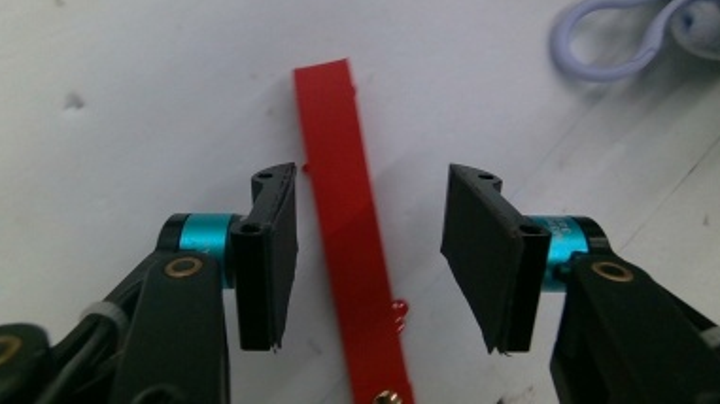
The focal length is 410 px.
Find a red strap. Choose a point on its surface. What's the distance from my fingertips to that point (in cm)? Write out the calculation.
Where the fingertips would meet: at (367, 204), depth ≈ 11.4 cm
Red strap: at (325, 89), depth ≈ 11.2 cm
Ahead = object depth - fingertip depth = 11.2 - 11.4 = -0.2 cm
Right of the fingertips ≈ -1.1 cm
Down from the fingertips ≈ -3.1 cm
Distance = √(ahead² + right² + down²) = √((-0.2)² + (-1.1)² + (-3.1)²) = 3.3 cm
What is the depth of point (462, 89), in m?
0.128
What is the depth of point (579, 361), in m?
0.066
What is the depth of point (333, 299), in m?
0.120
